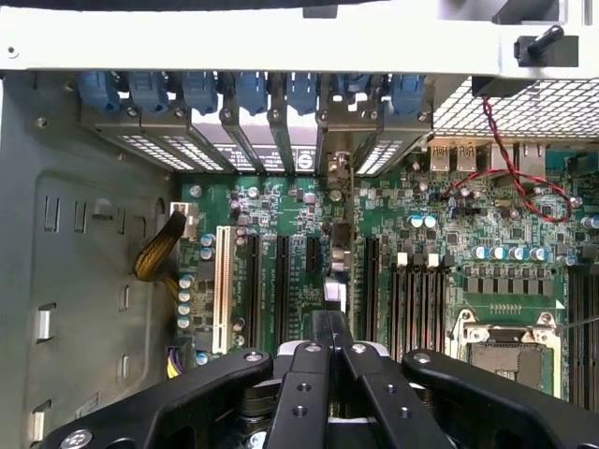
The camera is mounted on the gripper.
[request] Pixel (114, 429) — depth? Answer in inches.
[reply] 2.9 in.
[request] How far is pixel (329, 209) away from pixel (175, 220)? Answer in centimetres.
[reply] 10.6 cm.
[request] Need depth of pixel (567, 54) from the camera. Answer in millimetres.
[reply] 112 mm.
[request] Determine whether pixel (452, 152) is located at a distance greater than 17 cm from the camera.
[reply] Yes.
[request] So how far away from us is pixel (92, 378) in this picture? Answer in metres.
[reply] 0.174 m.
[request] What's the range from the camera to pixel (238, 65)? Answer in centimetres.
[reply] 11.2 cm.
